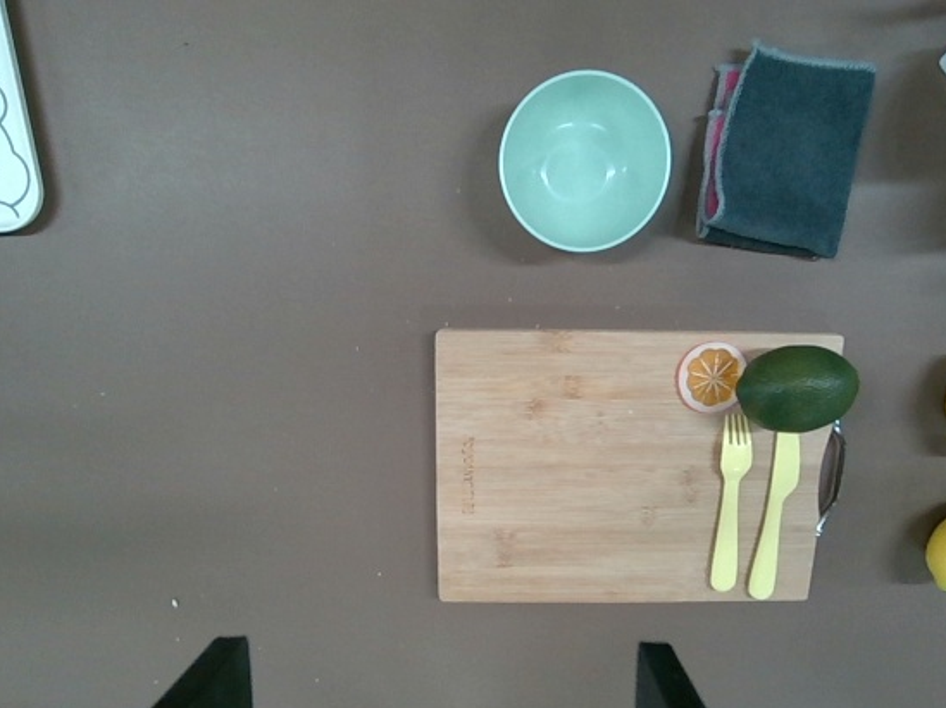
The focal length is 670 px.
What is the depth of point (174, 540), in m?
0.584
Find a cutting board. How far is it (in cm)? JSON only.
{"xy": [593, 467], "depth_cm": 55.6}
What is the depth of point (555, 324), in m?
0.541
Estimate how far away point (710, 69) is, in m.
0.496
